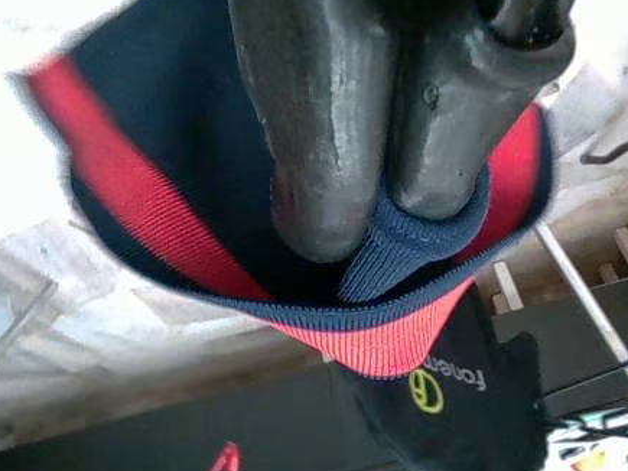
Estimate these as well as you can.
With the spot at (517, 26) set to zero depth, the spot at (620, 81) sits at 45.2 in.
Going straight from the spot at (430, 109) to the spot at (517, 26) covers 0.6 in.
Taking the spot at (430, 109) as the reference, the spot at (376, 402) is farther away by 27.3 in.
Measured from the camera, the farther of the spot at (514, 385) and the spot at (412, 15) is the spot at (514, 385).
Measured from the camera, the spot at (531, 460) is 33.5 in away.
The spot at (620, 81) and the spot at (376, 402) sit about 36.5 in from each other.
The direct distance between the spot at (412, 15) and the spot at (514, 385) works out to 36.4 in.
